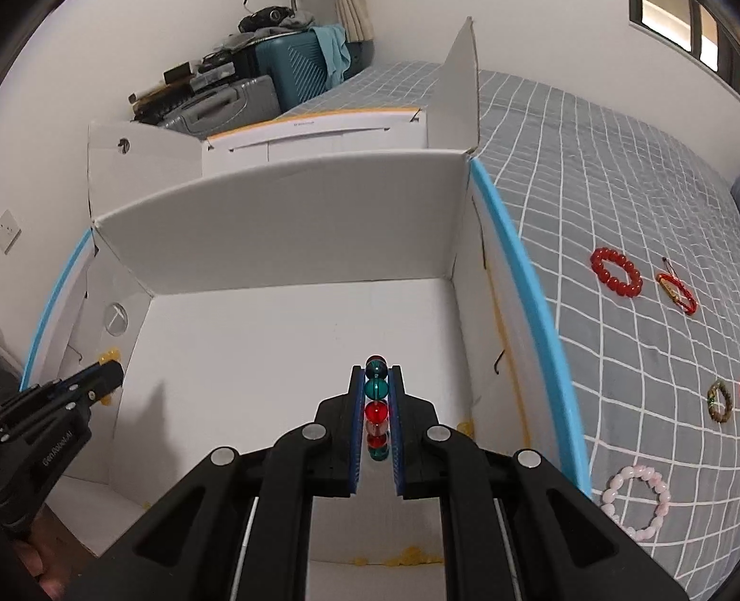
<question>Identify whichever of point <448, 317> and point <541, 439> lies farther from the camera.</question>
<answer>Point <448, 317>.</answer>
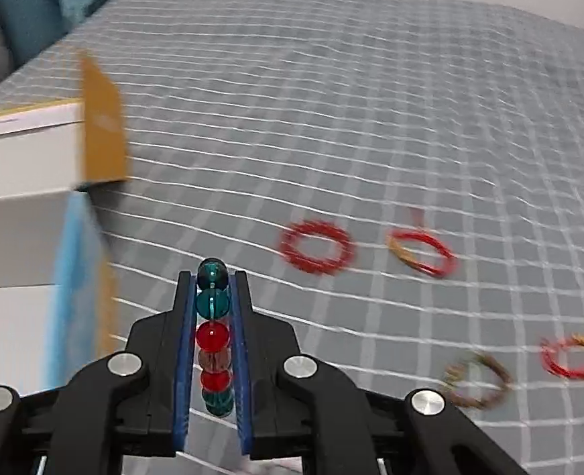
<question>Identify whichever of point <430, 257> and point <417, 25> lies farther from the camera.</question>
<answer>Point <417, 25>.</answer>
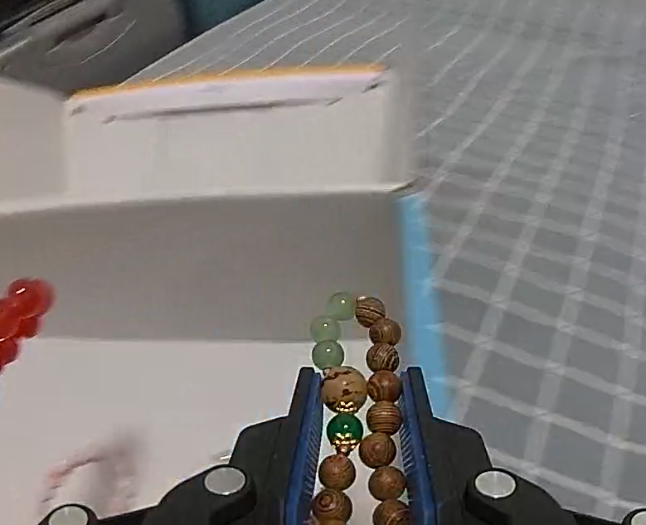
<question>Identify whichever of point <140, 209> and point <376, 347> lies farther from the camera.</question>
<answer>Point <140, 209>.</answer>
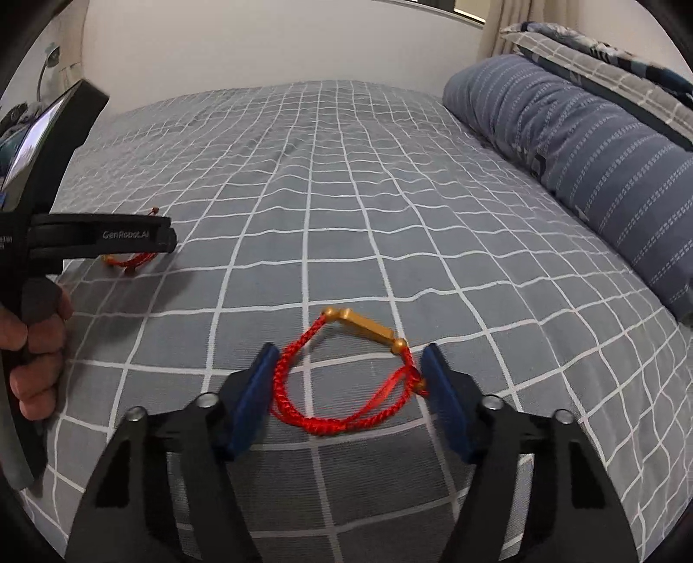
<question>Identify whichever of point <266, 276> and point <349, 490> lies farther from the camera.</question>
<answer>Point <266, 276>.</answer>
